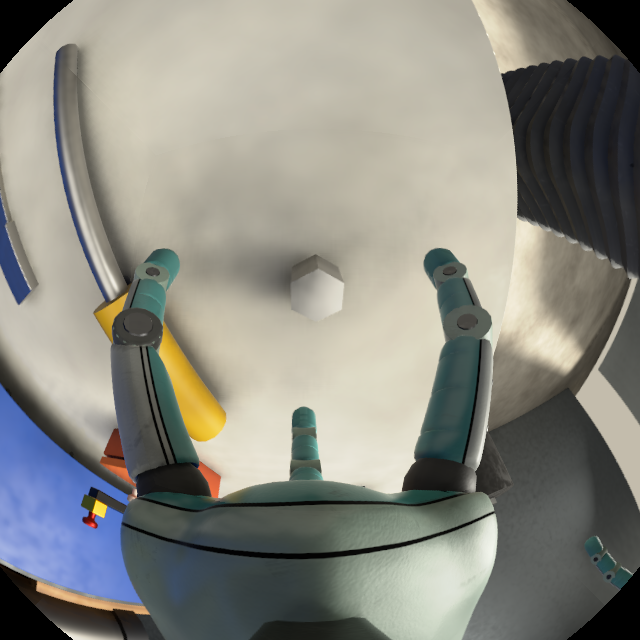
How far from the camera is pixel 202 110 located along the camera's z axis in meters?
0.090

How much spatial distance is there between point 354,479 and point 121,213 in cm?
47.7

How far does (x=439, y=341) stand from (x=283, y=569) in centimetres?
21.0

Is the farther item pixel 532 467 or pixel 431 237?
pixel 532 467

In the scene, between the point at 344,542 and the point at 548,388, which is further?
the point at 548,388

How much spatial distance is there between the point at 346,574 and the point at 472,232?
0.188 meters

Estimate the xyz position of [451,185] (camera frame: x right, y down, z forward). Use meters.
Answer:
(0.085, -0.087, 0.125)

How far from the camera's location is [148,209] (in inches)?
4.66

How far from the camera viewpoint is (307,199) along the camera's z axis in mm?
128

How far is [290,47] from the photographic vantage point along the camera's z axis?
2.87 inches

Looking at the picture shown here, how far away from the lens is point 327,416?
24.1 centimetres

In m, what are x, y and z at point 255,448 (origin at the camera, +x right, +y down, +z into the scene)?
(-0.083, 0.165, 0.276)

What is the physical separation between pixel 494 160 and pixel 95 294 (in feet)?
1.069

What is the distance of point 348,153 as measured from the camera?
0.114m

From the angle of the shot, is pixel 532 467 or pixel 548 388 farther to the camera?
pixel 548 388

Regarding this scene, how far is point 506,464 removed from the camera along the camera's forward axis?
5.876 ft

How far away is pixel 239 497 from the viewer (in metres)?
0.026

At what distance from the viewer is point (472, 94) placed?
0.283ft

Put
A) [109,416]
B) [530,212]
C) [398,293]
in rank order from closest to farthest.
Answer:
[398,293]
[109,416]
[530,212]

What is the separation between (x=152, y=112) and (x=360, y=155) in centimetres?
13.3

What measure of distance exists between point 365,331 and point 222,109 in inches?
7.07

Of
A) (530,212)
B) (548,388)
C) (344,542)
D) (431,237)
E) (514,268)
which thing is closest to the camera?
(344,542)

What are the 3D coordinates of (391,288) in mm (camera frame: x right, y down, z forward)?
(50, -22, 164)
